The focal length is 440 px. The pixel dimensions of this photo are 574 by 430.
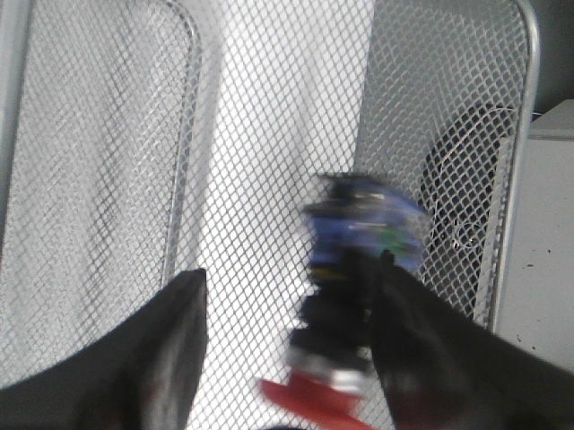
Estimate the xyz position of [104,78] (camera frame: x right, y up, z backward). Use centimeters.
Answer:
(-10.9, 7.0, -26.4)

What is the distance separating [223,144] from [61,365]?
7.97 inches

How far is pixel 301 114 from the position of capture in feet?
0.86

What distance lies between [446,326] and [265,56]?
21.2 centimetres

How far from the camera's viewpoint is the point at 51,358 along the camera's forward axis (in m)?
0.27

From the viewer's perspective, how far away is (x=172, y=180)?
266mm

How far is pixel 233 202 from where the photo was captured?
0.878 ft

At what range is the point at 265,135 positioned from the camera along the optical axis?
26.5 cm

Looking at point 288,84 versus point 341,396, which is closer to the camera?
point 341,396

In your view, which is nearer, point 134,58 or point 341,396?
point 341,396

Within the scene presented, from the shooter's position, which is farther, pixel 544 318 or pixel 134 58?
pixel 544 318

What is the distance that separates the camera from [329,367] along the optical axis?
13.3 centimetres

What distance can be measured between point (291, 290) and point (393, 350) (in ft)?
0.58

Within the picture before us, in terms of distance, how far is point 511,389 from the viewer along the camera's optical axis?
6.3 cm

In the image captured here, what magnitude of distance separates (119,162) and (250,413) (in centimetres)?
17.6

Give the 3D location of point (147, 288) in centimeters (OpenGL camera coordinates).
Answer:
(-8.7, -5.8, -27.3)

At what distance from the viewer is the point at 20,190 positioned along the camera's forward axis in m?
0.27

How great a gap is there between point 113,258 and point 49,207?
0.05 metres

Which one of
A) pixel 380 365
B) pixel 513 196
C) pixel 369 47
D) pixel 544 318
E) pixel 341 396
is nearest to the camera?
pixel 380 365

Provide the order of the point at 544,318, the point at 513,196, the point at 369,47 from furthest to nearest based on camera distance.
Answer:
the point at 544,318, the point at 369,47, the point at 513,196

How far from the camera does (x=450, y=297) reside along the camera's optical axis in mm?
246

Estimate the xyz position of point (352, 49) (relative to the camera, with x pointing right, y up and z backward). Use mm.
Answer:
(39, 86, -261)

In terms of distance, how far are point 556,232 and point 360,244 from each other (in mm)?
670
